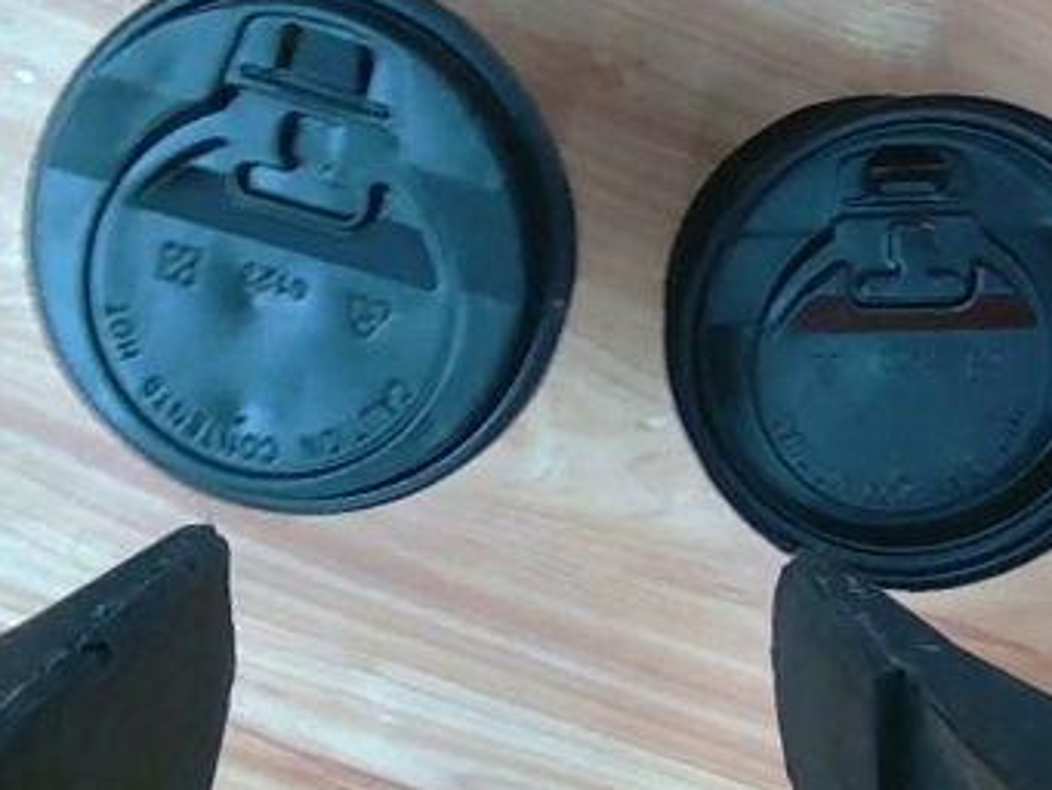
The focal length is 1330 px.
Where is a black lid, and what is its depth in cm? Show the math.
Location: (297, 199)
Endpoints: (32, 239), (572, 239)
Size in the image = 572 - 32 = 540 px
Real size ≈ 8.5 cm
Distance from the camera = focal length × real size / size in the image = 1330 × 8.5 / 540 = 20.9 cm
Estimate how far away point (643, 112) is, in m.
0.313
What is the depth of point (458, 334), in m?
0.207
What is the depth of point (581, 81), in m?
0.313
